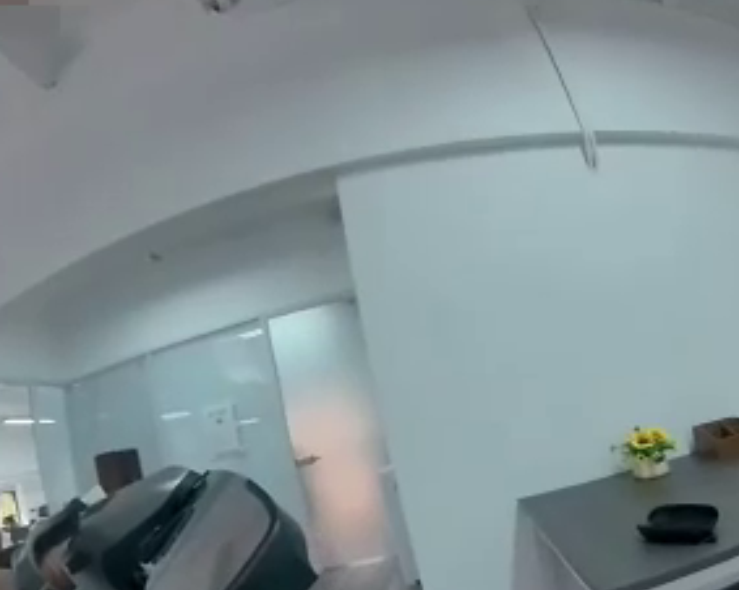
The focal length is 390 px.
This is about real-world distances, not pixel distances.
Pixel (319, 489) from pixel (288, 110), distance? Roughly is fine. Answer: ~2.8 m.
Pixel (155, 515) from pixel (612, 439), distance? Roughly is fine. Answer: ~1.5 m.
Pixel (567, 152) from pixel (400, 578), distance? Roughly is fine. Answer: ~2.9 m.
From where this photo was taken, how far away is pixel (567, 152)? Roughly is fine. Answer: ~1.6 m.
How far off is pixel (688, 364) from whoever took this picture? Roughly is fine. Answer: ~1.2 m.
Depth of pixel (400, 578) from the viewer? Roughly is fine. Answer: ~2.4 m.
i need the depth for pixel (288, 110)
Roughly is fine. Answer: ~1.8 m.
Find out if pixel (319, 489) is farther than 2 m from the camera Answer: Yes.
